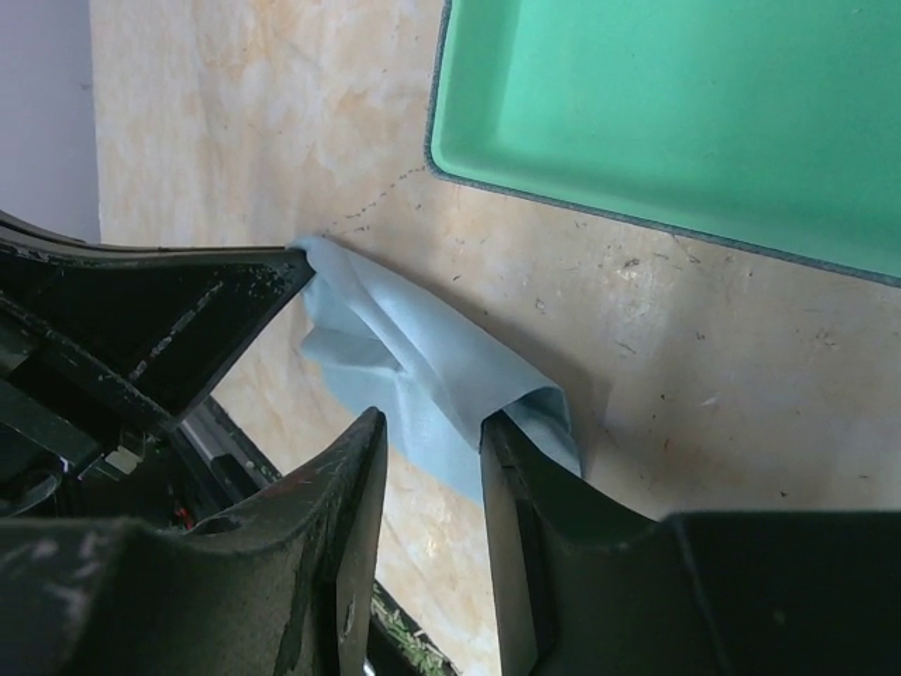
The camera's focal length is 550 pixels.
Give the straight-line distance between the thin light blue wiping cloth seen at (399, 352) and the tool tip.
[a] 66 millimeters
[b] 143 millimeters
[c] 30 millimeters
c
